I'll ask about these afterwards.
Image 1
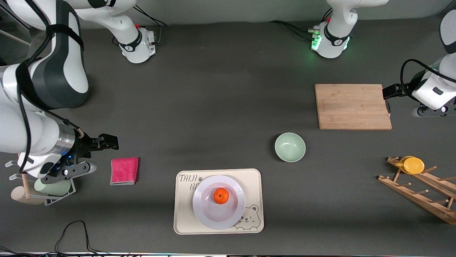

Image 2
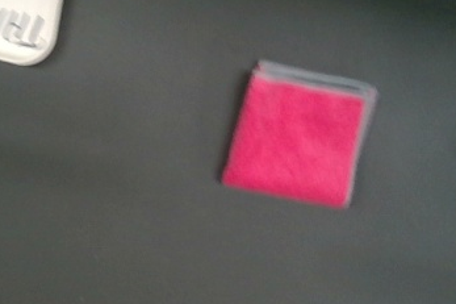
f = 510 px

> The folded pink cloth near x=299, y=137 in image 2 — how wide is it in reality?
around 12.0 cm
